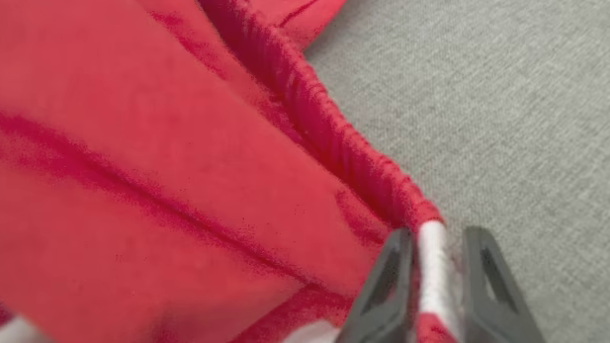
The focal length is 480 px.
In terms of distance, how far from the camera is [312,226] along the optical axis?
0.369ft

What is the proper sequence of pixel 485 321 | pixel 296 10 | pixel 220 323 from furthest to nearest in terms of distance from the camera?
pixel 296 10 > pixel 220 323 > pixel 485 321

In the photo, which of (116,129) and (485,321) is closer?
(485,321)

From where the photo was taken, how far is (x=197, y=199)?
0.11 m

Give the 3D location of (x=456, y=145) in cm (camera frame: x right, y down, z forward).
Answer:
(4.1, -0.8, 12.8)

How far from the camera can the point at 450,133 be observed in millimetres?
132

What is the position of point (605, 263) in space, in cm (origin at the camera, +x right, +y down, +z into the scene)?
(6.9, 2.1, 9.8)

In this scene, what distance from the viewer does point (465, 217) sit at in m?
0.11

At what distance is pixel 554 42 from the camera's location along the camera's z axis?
15.1 cm

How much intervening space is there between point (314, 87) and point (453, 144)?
1.66 inches

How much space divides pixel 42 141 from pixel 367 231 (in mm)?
69

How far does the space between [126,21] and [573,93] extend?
11.8 cm

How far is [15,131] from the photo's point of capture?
4.32 inches

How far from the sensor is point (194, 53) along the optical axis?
0.457ft

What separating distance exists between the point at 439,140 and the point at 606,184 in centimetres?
4.7

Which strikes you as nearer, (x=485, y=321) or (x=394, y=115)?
(x=485, y=321)

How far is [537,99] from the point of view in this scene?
135mm

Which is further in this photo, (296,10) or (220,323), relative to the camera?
(296,10)

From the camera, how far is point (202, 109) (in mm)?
116

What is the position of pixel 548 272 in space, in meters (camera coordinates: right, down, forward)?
(0.055, 0.023, 0.099)

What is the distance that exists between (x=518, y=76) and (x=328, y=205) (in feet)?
0.25

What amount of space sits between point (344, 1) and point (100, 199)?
12.1cm

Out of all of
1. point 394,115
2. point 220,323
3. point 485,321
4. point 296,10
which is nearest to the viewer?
point 485,321
